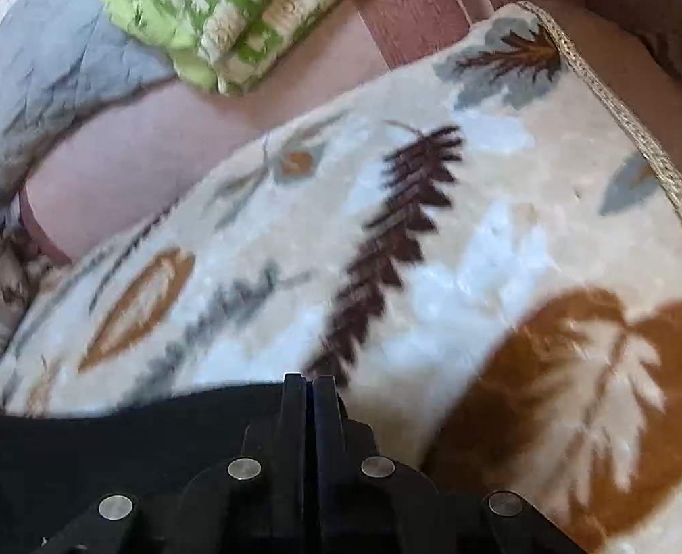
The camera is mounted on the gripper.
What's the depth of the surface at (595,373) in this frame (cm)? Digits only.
14.0
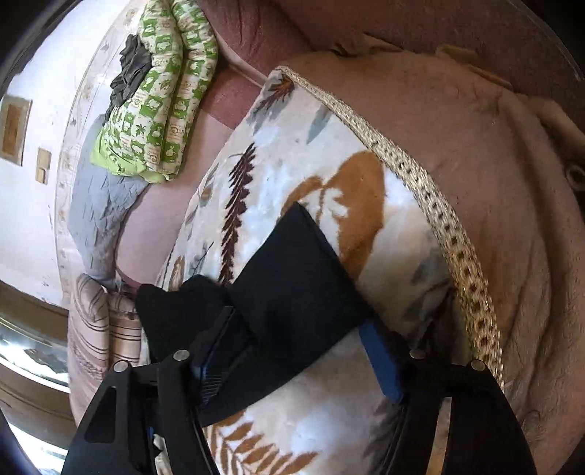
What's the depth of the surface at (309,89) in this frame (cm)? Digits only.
23.7
